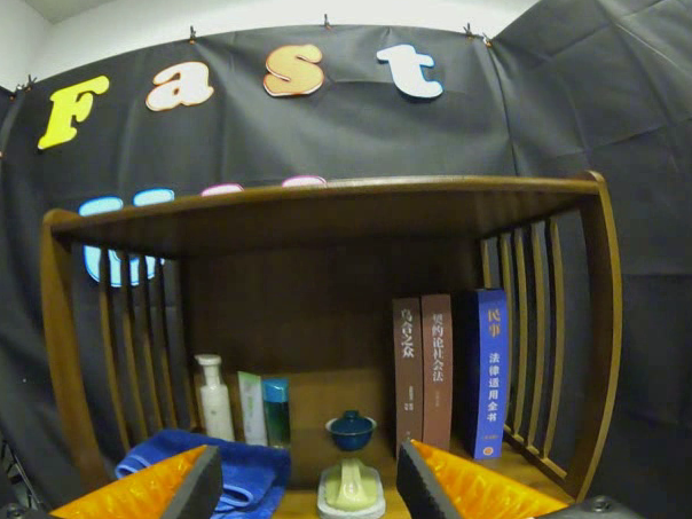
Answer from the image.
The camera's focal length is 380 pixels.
From the viewpoint of this photo, pixel [324, 382] is 62 cm away.
From where the picture was taken, pixel [144, 36] is about 116 cm away.
Between pixel [144, 36] and pixel [226, 78], the distance is 61 cm.
Seen from the camera, pixel [226, 78] lies at a depth of 110 cm.
The segment joining pixel [366, 46] and pixel [324, 382] has a length of 129 cm.
From the look of it, pixel [265, 166] is 103 cm from the camera.
